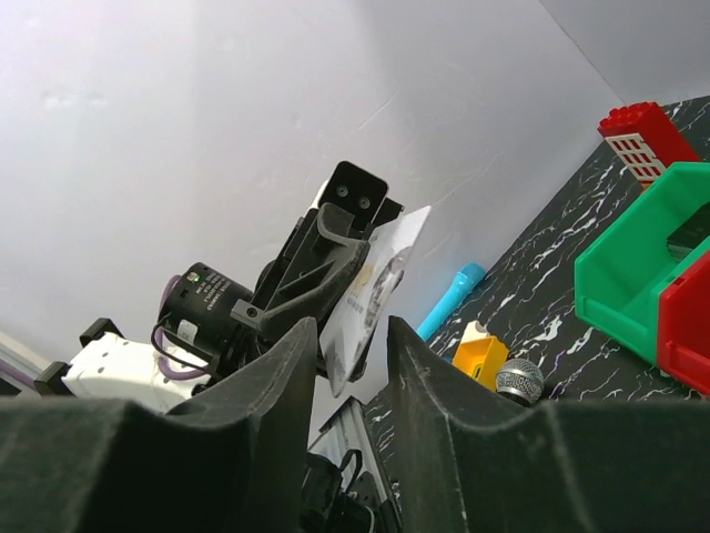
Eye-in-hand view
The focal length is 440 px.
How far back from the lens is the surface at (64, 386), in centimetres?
I'd say 43.2cm.

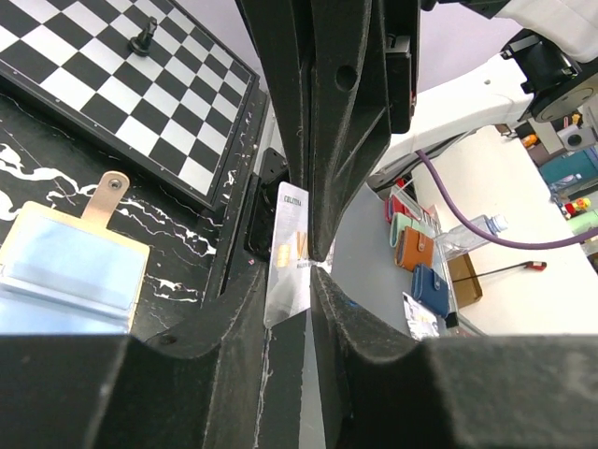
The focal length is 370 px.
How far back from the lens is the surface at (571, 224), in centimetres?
I'd say 222.7cm.

